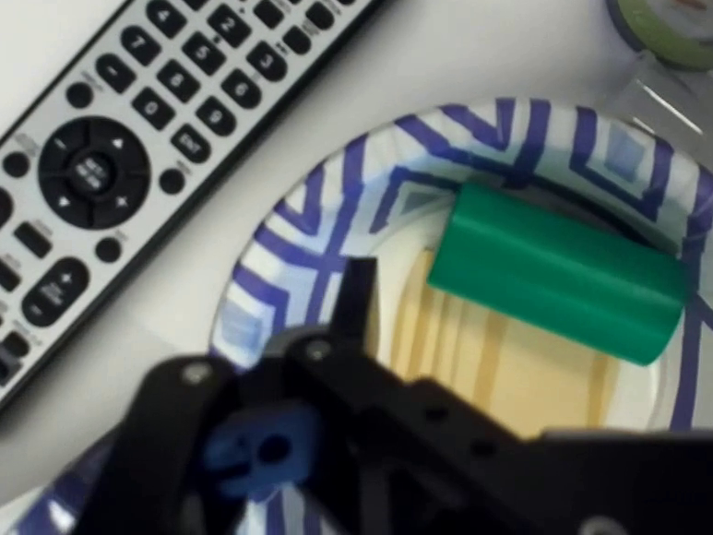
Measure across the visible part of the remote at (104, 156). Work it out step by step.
Actual span ≈ 4.9 cm
Edges: (40, 97), (178, 224)
Span in pixels = √((178 − 40)² + (224 − 97)²) = 188 px
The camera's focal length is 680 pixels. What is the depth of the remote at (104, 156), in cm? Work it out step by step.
Depth = focal length × actual span ÷ span in pixels = 680 × 4.9 ÷ 188 = 17.7 cm
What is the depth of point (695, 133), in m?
0.19
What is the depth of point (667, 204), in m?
0.17
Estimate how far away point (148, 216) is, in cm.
18.0
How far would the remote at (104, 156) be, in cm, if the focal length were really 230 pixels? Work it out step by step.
Depth = focal length × actual span ÷ span in pixels = 230 × 4.9 ÷ 188 = 6.0 cm
